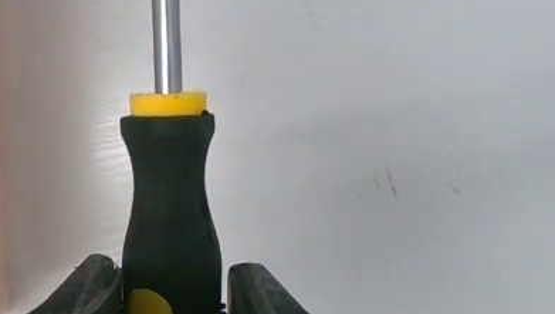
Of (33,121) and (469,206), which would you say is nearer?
(33,121)

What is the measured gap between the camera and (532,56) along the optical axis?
36.5 cm

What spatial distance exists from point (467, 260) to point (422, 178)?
5.4cm

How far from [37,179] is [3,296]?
0.229ft

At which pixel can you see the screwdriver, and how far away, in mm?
(171, 219), 118 mm

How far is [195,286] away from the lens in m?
0.119

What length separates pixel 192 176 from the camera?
0.395 ft

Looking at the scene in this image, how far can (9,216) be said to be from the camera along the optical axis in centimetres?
33.6

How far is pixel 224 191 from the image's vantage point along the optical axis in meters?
0.350

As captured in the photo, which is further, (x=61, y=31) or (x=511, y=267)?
(x=511, y=267)

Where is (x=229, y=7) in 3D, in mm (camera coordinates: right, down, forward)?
(-28, -84, 349)

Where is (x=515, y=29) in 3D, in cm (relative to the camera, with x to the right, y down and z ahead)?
(12.9, -7.0, 36.4)

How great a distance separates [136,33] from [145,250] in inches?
9.79

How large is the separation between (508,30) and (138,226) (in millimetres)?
300

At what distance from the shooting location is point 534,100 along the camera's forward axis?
0.365 metres

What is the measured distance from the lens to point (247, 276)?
0.394 ft

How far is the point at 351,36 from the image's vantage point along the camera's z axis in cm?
35.5
